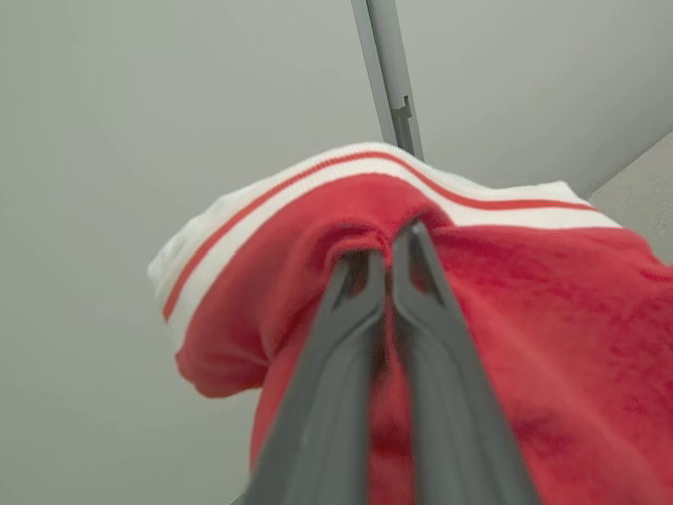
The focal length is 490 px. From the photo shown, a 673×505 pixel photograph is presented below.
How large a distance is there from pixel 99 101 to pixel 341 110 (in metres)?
0.295

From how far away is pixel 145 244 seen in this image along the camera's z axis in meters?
0.569

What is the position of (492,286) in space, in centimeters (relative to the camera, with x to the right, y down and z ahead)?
(3.4, 0.7, 10.5)

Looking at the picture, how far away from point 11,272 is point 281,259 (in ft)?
1.634

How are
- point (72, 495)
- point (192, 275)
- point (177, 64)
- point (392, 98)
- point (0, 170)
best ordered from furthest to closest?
point (392, 98) > point (72, 495) > point (177, 64) > point (0, 170) > point (192, 275)

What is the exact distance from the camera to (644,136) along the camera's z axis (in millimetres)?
1206

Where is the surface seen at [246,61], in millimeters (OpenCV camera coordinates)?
(-106, -227, 575)

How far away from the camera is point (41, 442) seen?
0.565m

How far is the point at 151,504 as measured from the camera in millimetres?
661

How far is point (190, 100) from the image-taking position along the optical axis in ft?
1.810

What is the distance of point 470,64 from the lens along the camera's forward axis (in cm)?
78.0

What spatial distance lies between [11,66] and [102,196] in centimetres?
14.4

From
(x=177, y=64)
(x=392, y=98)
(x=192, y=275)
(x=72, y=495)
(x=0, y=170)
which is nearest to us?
(x=192, y=275)

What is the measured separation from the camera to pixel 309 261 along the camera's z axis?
0.100 meters

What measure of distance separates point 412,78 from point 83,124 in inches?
17.62

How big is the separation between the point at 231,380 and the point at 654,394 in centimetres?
10.4

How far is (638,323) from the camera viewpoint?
0.340ft

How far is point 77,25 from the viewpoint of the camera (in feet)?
1.557

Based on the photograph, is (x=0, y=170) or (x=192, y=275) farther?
(x=0, y=170)

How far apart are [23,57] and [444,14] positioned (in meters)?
0.558

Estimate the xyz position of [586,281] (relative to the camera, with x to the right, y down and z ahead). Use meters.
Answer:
(0.057, 0.007, 0.108)

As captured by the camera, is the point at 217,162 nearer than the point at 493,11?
Yes

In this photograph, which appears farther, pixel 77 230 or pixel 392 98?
pixel 392 98
